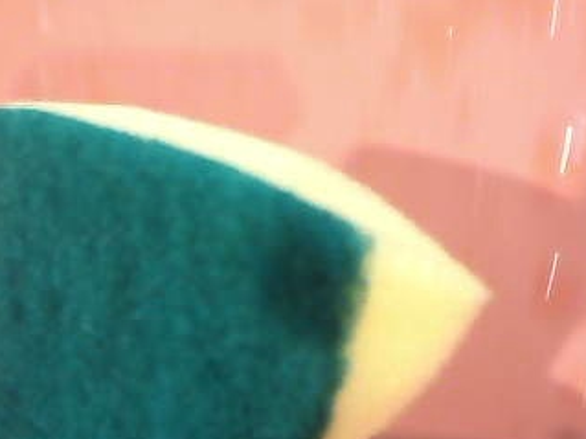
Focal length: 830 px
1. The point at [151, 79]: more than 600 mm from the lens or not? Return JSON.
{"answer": false}
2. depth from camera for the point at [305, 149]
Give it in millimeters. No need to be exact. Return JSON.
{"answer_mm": 234}
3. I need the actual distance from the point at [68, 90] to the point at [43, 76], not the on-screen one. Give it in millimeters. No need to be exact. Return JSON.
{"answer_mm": 12}
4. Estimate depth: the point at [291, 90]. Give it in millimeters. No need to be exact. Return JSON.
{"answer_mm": 242}
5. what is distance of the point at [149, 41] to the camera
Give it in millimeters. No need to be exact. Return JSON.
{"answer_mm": 263}
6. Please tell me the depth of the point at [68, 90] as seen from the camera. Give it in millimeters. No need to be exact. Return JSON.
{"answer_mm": 265}
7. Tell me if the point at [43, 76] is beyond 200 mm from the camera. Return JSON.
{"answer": true}
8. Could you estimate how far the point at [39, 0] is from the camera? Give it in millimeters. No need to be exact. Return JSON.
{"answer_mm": 282}
